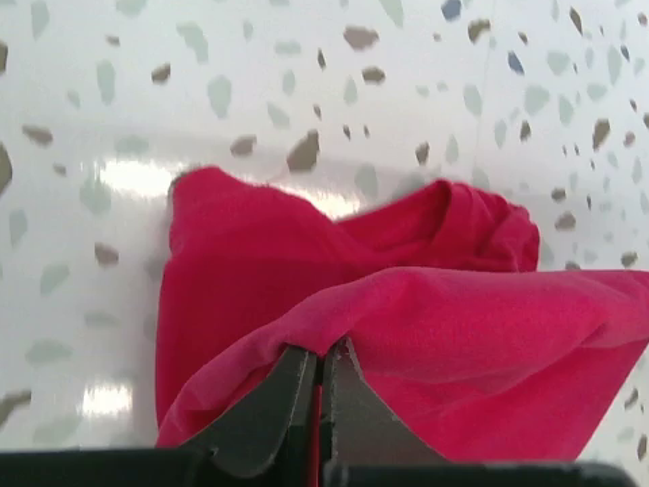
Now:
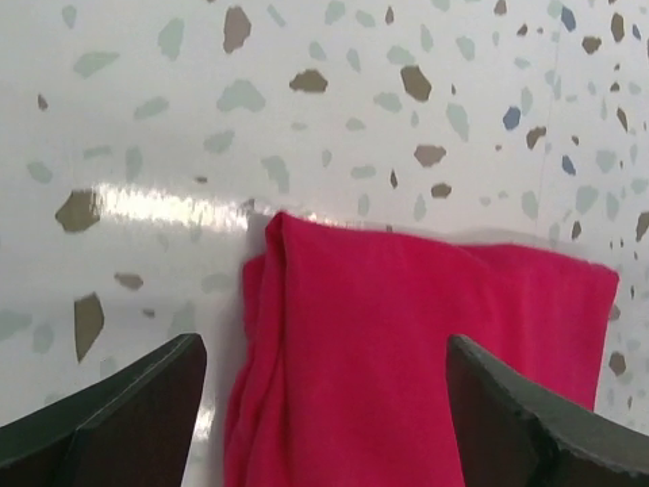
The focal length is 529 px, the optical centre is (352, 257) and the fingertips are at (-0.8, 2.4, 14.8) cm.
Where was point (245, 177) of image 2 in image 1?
[160, 44]
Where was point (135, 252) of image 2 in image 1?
[45, 105]
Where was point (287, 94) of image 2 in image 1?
out of view
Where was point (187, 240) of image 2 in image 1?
[99, 101]
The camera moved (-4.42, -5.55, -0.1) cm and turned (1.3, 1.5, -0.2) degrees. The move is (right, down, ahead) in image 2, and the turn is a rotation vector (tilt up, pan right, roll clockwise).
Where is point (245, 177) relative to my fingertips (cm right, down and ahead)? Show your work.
Same point in image 1: (160, 44)
Lens distortion: small
Without the rotation = (160, 44) rotated by (-1.3, -1.5, 0.2) degrees = (147, 55)
Disparity in y = 55 - 177 = -122 px
Pixels from centre = 55 - 257 = -202 px
Depth = (focal length * move down - pixels from centre * move ahead) / disparity = (529 * (-5.55) - (-202) * (-0.1)) / (-122) = (-2935.95 - 20.2) / (-122) = -2956.15 / (-122) = 24.2 cm
Right of the camera = (x - centre x) * depth / focal length = (245 - 352) * 24.2 / 529 = -4.9 cm
Down from the camera = (y - centre y) * depth / focal length = (177 - 257) * 24.2 / 529 = -3.7 cm
From the fingertips = (right, down, depth) - fingertips = (-4.9, -3.7, 24.2) - (-0.8, 2.4, 14.8) = (-4.1, -6.1, 9.4) cm
Would closing now pinch that exact spot? no
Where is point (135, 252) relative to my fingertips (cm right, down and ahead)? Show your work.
Same point in image 1: (45, 105)
Lens distortion: small
Without the rotation = (45, 105) rotated by (-1.3, -1.5, 0.2) degrees = (29, 115)
Disparity in y = 115 - 252 = -137 px
Pixels from centre = 115 - 257 = -142 px
Depth = (focal length * move down - pixels from centre * move ahead) / disparity = (529 * (-5.55) - (-142) * (-0.1)) / (-137) = (-2935.95 - 14.2) / (-137) = -2950.15 / (-137) = 21.5 cm
Right of the camera = (x - centre x) * depth / focal length = (135 - 352) * 21.5 / 529 = -8.8 cm
Down from the camera = (y - centre y) * depth / focal length = (252 - 257) * 21.5 / 529 = -0.2 cm
From the fingertips = (right, down, depth) - fingertips = (-8.8, -0.2, 21.5) - (-0.8, 2.4, 14.8) = (-8.0, -2.6, 6.7) cm
Would closing now pinch that exact spot? no
